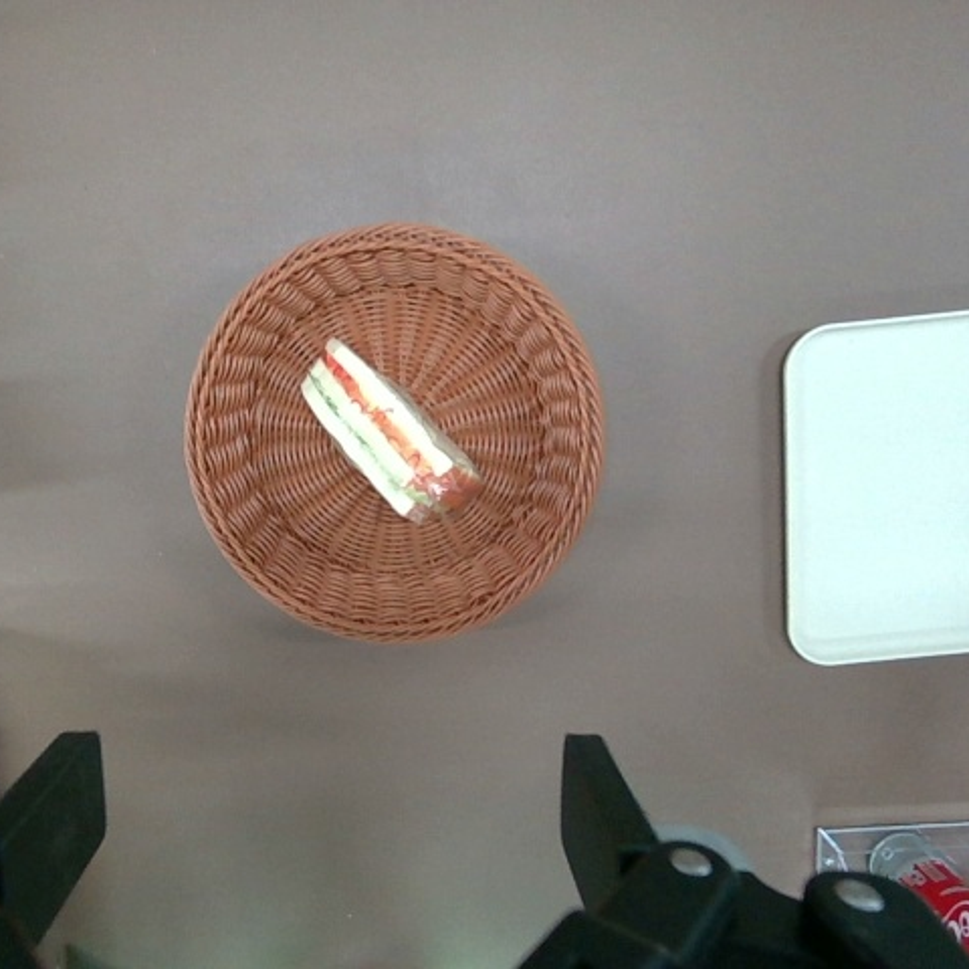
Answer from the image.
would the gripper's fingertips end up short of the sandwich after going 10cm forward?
yes
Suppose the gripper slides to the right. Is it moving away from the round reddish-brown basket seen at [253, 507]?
yes
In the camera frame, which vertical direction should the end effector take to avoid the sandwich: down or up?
down
